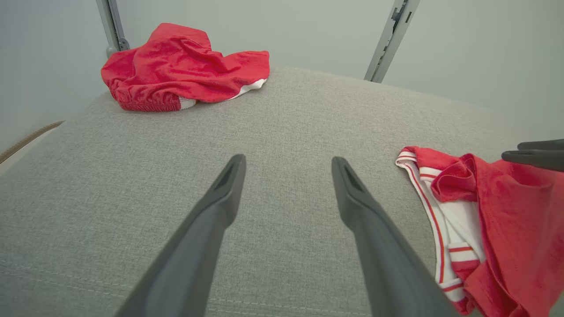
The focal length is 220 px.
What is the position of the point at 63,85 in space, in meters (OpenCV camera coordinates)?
(-0.591, -0.176, 0.557)

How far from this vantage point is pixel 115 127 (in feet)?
0.860

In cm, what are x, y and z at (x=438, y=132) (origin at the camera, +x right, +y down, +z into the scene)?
(26.1, -3.0, 35.0)

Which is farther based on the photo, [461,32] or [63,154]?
[461,32]

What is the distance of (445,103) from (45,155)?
675 mm

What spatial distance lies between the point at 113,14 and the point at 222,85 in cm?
76.7

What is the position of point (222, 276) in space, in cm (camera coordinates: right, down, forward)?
(-4.9, 10.5, 17.7)

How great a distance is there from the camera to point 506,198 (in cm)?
22.1

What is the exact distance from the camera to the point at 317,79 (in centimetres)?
44.3

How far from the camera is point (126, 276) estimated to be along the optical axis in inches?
6.59

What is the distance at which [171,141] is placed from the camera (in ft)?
0.827

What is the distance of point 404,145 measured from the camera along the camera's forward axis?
1.012 feet

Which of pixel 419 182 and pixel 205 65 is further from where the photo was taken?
pixel 205 65

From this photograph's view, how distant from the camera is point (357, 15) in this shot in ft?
2.397

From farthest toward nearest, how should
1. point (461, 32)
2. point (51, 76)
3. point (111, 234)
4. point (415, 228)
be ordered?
point (461, 32)
point (51, 76)
point (415, 228)
point (111, 234)

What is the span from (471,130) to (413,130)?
5.55 inches

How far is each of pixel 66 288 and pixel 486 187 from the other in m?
0.413

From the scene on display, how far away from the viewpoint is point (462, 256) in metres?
0.196

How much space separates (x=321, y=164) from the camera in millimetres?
259

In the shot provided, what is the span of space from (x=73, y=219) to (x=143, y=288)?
0.200 m

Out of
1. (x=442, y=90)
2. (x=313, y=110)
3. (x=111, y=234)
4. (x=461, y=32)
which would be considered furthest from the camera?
(x=442, y=90)

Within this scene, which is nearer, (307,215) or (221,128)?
(307,215)

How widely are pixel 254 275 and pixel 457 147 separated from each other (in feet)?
1.144
